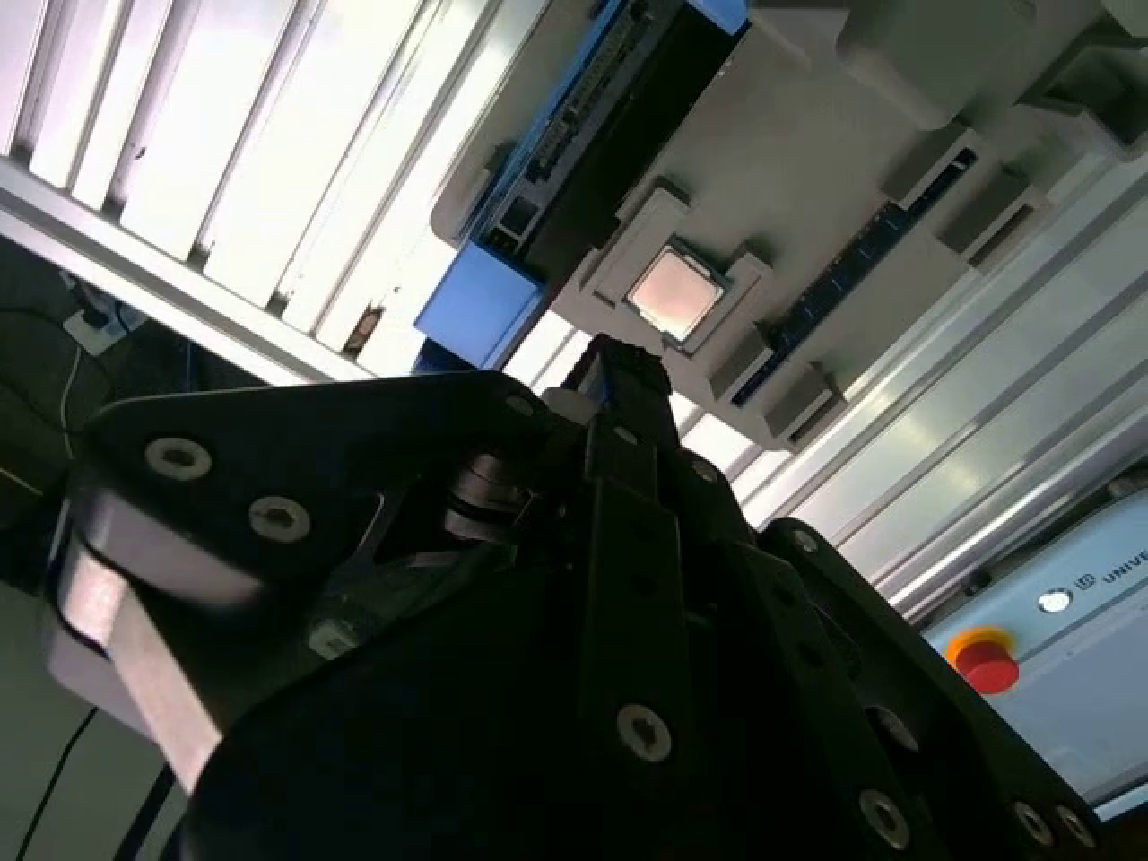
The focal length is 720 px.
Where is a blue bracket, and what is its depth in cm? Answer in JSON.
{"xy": [485, 300], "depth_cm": 16.6}
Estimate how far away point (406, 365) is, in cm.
35.7
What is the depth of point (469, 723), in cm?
6.6
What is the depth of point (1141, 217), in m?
0.308
